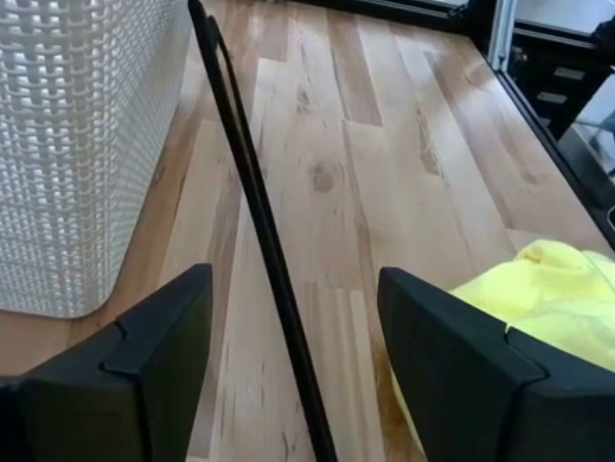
three-part gripper move to the yellow garment near column 605, row 322: Right 16.5 centimetres; down 7.1 centimetres; forward 9.5 centimetres.
